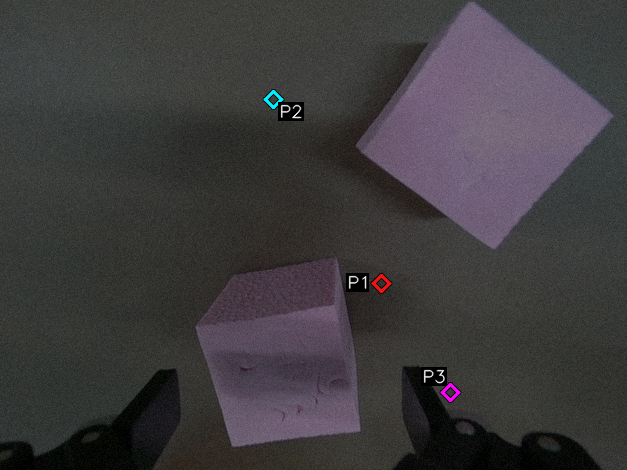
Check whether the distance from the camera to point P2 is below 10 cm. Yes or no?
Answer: No.
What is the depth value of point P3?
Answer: ~22.5 cm.
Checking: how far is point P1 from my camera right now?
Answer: ~21.0 cm.
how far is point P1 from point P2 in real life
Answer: ~11.2 cm.
